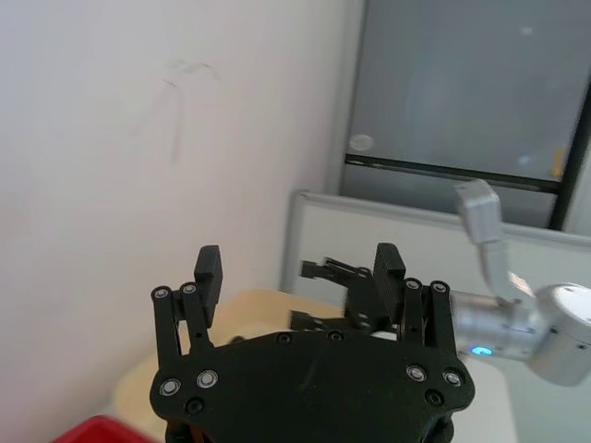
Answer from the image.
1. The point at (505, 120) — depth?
approximately 113.9 cm
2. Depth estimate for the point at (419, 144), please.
approximately 122.4 cm
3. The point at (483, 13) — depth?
approximately 111.4 cm
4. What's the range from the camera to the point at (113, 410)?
approximately 46.6 cm
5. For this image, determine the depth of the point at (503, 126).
approximately 114.3 cm
